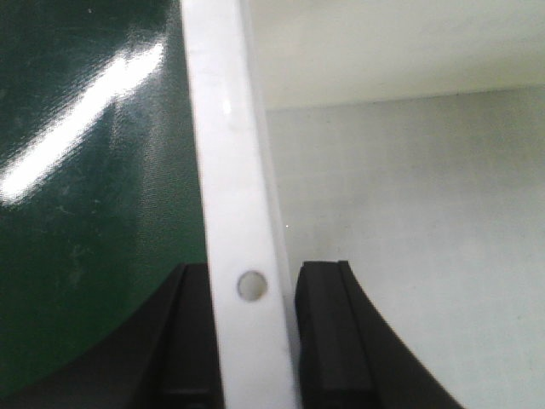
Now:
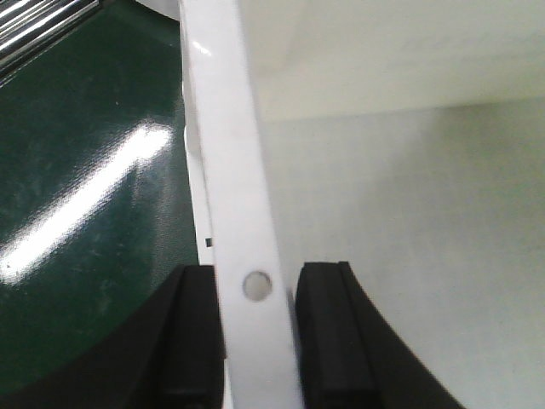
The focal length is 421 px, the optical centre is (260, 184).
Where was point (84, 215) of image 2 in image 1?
[49, 160]
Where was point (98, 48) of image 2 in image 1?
out of view
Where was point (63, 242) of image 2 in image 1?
[22, 194]
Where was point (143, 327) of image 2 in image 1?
on the gripper
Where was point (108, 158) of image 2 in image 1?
[79, 86]
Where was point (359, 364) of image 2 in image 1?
on the gripper
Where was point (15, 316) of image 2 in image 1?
out of view
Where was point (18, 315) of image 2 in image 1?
out of view
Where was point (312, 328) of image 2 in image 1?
on the gripper
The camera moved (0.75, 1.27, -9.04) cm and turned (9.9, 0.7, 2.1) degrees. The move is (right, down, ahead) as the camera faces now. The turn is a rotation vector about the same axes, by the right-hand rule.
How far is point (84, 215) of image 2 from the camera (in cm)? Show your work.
In image 1: (49, 160)
Lens distortion: small
With the camera's turn undone = (49, 160) rotated by (-9.9, -0.7, -2.1) degrees = (42, 241)
Disparity in x = 42 - 84 = -42 px
Pixels from centre = 42 - 260 = -218 px
Depth = (focal length * move right - pixels from centre * move ahead) / disparity = (421 * 0.75 - (-218) * (-9.04)) / (-42) = (315.75 - 1970.72) / (-42) = -1654.97 / (-42) = 39.4 cm
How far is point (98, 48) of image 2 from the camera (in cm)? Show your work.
In image 1: out of view, so can't triangulate
Depth ≈ 45.4 cm
